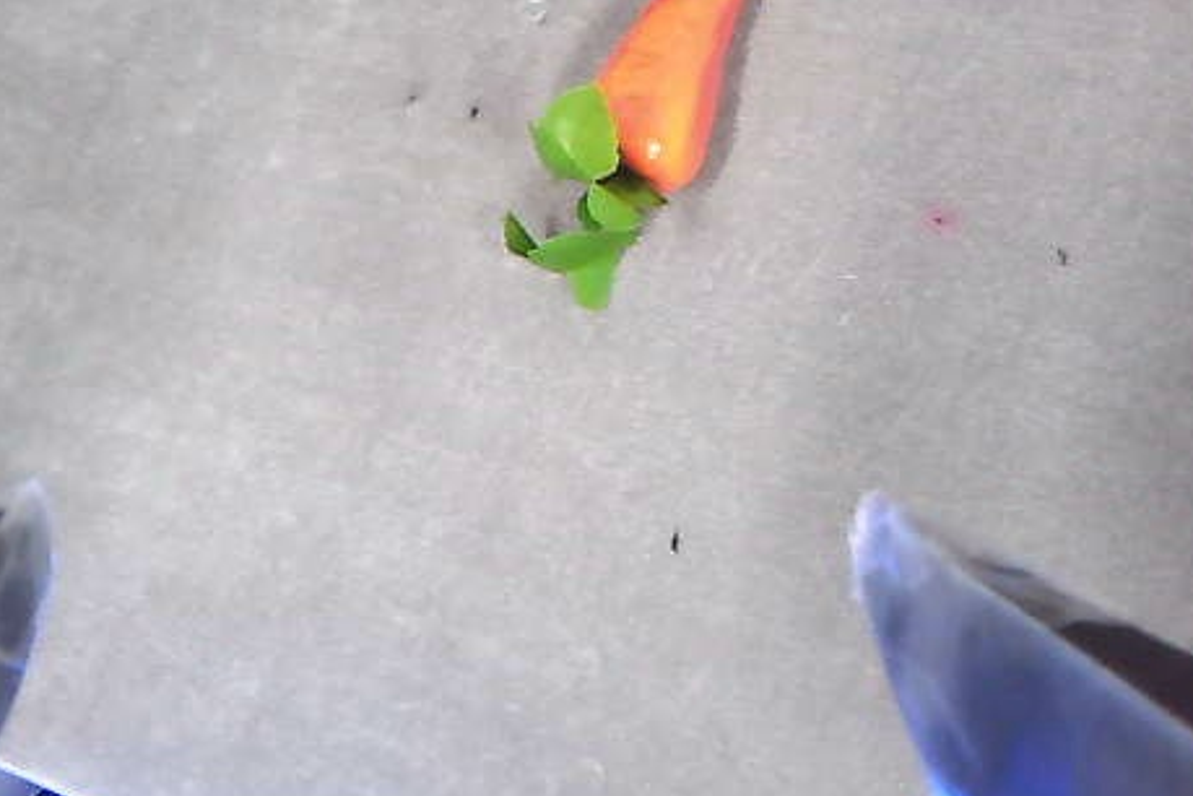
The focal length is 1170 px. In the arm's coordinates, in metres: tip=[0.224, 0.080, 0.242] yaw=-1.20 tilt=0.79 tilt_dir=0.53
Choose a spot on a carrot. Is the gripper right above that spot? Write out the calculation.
Carrot: at (664, 76)
Where the gripper would land: (576, 702)
Error right in the image ≈ 0.035 m
Error up in the image ≈ 0.185 m
Image right, in the arm's axes = (cos(yaw), sin(yaw)) = (cos(-1.20), sin(-1.20)) = (0.362, -0.932)
Image up, in the arm's axes = (-sin(yaw), cos(yaw)) = (0.932, 0.362)
Move = error right × image right + error up × image up = 0.035 × (0.362, -0.932) + 0.185 × (0.932, 0.362) = (0.185, 0.034) m
New position = tip + move = (0.224, 0.080) + (0.185, 0.034) = (0.409, 0.114) m
Length of the move = √(0.185² + 0.034²) = 0.188 m
Lined up (within 0.02 m)? 0.188 ≥ 0.02, so no
